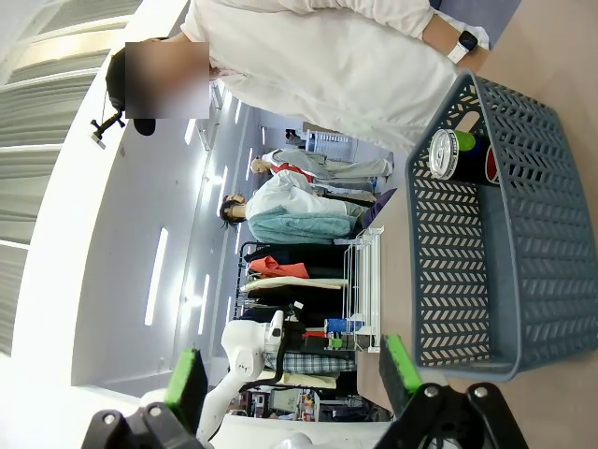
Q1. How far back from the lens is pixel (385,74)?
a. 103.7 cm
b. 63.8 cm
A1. b

